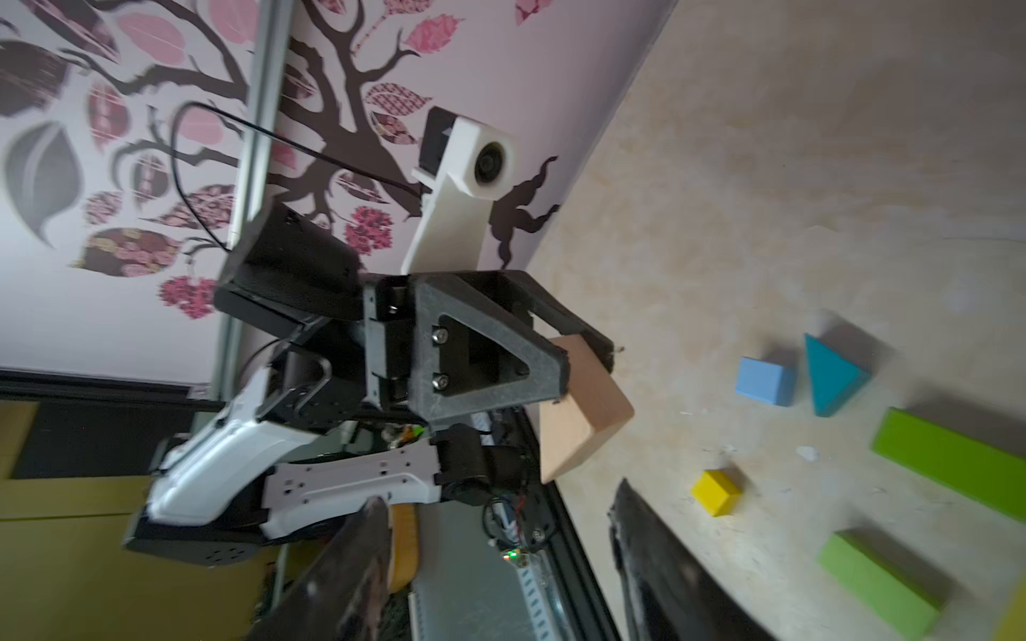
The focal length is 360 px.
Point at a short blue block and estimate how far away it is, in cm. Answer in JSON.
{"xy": [764, 379], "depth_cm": 28.6}
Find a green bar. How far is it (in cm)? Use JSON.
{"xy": [899, 602], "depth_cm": 21.2}
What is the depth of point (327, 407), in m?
0.273
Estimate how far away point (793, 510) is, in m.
0.279
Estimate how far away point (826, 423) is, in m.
0.273
